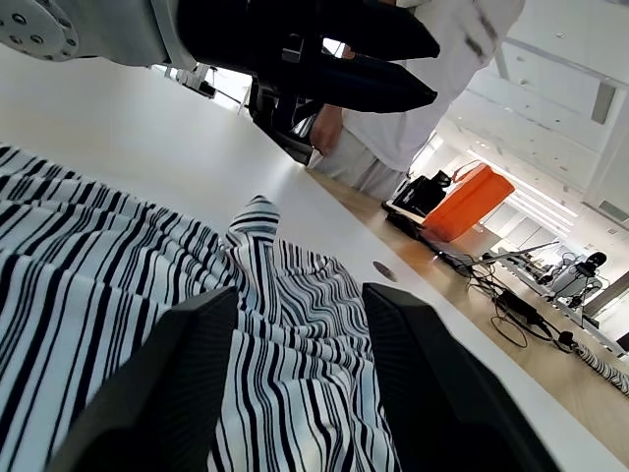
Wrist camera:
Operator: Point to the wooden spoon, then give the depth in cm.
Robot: There isn't a wooden spoon in this view.
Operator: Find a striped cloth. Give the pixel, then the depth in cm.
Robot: (108, 247), 18.6 cm
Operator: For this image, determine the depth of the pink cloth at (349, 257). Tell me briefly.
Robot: I can't tell, because I don't see any pink cloth.
